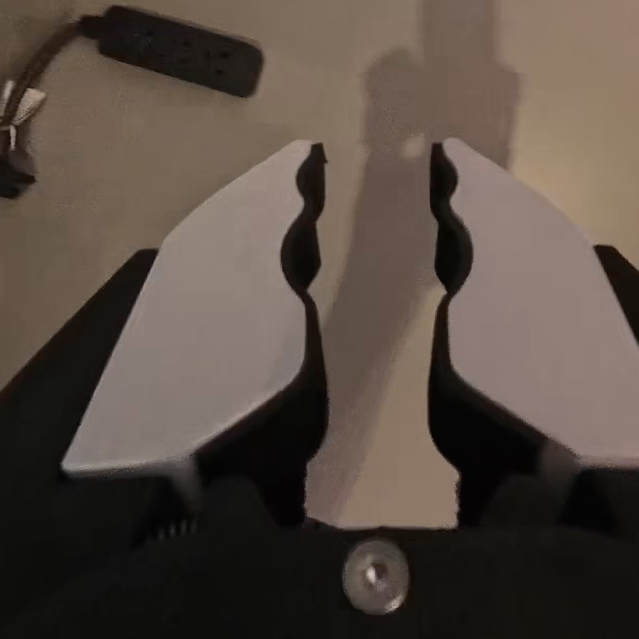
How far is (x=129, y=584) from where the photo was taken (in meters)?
0.059

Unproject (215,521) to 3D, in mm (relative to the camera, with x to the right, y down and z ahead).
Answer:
(-10, 19, 66)

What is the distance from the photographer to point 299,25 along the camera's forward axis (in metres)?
0.377

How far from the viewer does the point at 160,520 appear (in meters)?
0.070

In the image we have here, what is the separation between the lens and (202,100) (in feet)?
1.369

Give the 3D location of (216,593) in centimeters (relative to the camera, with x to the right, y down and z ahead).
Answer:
(-0.8, 2.2, 5.8)

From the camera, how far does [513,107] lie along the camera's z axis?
35.6 centimetres

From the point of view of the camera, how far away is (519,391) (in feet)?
0.239

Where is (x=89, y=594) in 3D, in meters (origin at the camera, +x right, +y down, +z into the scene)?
(-0.019, 0.022, 0.059)

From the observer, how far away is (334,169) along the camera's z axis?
408 mm

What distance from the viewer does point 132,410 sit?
7.7 cm

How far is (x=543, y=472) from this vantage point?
0.222 feet
